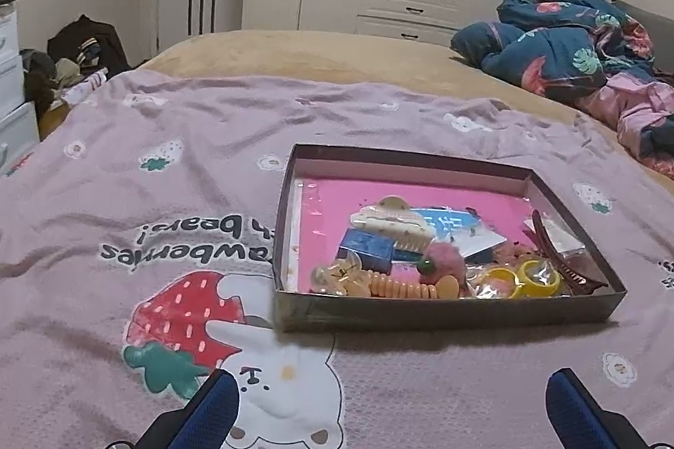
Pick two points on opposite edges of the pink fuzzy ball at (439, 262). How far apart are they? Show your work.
Physical span ≈ 3.5 cm
Edges: (421, 261), (464, 265)
Span in the image = sqrt((464 - 421)^2 + (265 - 261)^2) = 43 px
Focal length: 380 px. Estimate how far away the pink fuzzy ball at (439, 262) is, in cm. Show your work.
Depth = focal length * physical span / span in the image = 380 * 3.5 / 43 = 30.9 cm
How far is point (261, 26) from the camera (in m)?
2.108
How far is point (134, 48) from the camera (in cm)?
218.6
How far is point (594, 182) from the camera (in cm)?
54.1
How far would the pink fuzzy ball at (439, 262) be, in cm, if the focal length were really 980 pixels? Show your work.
Depth = focal length * physical span / span in the image = 980 * 3.5 / 43 = 79.8 cm
